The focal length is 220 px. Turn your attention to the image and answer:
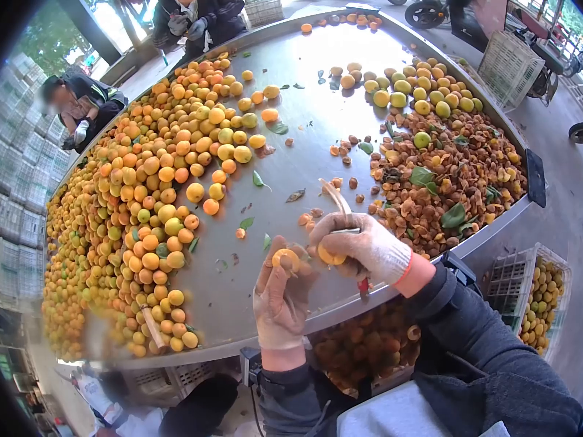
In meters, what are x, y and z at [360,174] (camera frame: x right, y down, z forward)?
(0.149, -0.097, 0.464)

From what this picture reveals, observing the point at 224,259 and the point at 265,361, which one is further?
the point at 224,259

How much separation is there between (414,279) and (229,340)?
37.7cm

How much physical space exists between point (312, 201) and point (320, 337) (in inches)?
15.49

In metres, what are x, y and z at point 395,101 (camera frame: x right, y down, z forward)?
(0.271, -0.315, 0.494)

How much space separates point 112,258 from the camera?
489mm

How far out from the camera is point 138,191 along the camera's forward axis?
1.688ft

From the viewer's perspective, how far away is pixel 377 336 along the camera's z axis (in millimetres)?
495

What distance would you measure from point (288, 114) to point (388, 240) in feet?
1.467

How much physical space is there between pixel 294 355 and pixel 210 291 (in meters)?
0.265

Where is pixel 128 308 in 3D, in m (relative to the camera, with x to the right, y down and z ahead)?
(-0.452, 0.242, 0.456)

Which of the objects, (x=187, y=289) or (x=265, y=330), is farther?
(x=187, y=289)

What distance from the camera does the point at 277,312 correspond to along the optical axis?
270 mm

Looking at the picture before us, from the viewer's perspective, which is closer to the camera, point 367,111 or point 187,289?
point 187,289

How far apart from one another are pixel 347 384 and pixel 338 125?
0.714 metres

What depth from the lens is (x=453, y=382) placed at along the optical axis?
0.164 meters

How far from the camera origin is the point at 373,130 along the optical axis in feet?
1.634

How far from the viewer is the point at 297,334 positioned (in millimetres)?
271

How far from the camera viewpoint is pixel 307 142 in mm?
517

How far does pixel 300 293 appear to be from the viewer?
289mm

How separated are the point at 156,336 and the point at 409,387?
51.2 centimetres
